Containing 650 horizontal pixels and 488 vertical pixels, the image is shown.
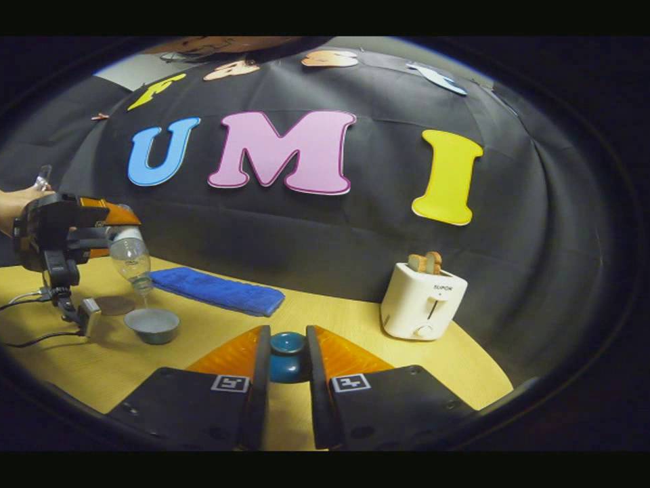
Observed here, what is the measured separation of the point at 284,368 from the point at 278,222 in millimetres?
444

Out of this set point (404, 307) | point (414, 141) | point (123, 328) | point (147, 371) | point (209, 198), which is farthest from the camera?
point (209, 198)

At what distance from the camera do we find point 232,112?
1.394 ft

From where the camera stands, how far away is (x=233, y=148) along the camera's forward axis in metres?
0.453

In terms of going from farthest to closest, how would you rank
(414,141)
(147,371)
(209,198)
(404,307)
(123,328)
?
(209,198) → (414,141) → (404,307) → (123,328) → (147,371)

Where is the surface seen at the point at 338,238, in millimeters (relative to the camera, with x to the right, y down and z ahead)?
(35, -17, 512)

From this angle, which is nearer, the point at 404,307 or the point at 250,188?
the point at 404,307

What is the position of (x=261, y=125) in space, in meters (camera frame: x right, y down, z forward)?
(-0.146, -0.370, 0.436)

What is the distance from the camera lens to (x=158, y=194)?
1.612ft

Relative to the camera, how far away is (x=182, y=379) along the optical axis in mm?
46

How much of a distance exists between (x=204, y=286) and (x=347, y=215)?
401 mm

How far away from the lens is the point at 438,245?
1.665ft

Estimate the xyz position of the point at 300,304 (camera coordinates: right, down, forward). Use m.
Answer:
(-0.054, 0.161, 0.463)

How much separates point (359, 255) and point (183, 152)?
62.8 centimetres

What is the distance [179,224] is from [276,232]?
331 mm

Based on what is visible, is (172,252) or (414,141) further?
(172,252)

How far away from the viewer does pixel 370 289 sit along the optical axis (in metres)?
0.544

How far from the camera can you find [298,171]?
46.9cm

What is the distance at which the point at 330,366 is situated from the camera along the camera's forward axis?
0.084 m

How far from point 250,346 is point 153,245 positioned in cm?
73.8

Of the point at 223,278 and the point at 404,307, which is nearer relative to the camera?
the point at 404,307

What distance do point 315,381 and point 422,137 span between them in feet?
2.013

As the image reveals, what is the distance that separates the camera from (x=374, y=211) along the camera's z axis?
1.612ft
